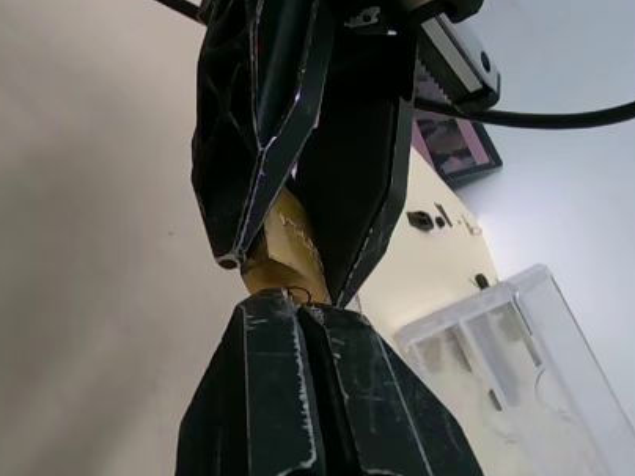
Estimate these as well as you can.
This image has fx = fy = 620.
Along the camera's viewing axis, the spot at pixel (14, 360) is 17 centimetres out.
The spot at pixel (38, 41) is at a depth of 26 centimetres.
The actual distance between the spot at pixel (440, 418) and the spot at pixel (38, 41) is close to 25 centimetres.
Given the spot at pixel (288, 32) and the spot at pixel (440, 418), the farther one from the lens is the spot at pixel (288, 32).
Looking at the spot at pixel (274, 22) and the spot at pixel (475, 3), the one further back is the spot at pixel (475, 3).
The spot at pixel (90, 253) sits 22 centimetres from the camera.
